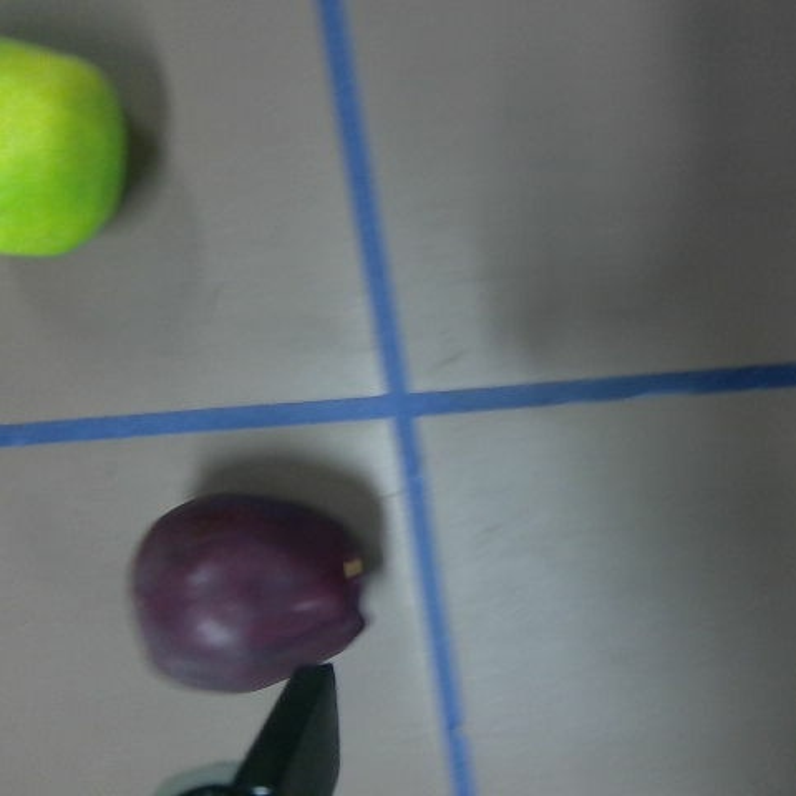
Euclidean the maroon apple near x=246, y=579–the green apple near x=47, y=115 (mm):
168
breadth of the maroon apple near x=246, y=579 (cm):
8.1
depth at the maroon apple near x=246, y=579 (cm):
27.8
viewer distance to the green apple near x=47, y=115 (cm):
24.4
